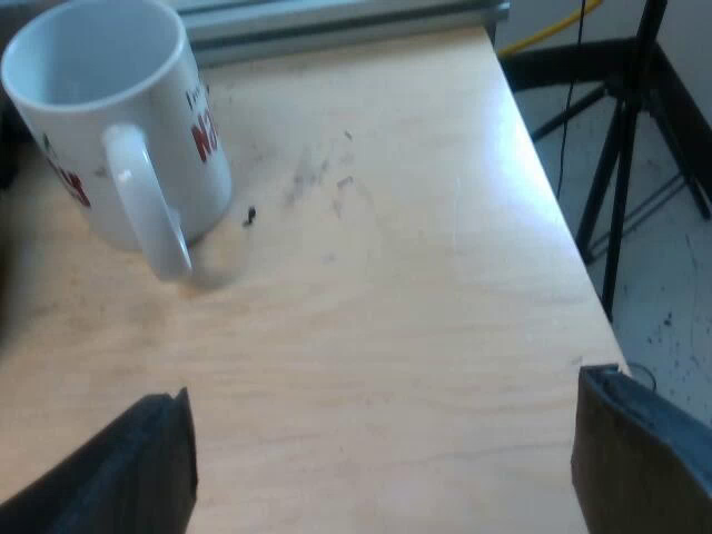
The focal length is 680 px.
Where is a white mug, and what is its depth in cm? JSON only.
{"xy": [102, 83], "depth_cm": 35.6}
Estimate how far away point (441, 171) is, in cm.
38.3
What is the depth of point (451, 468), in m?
0.282
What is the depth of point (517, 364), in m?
0.309
